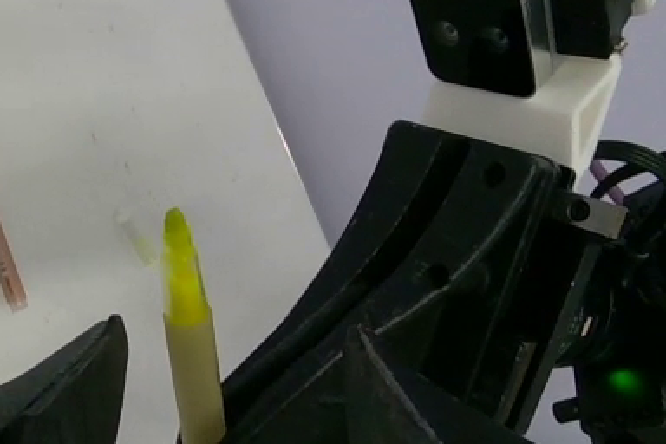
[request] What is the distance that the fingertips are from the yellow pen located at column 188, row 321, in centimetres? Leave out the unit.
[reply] 1.1
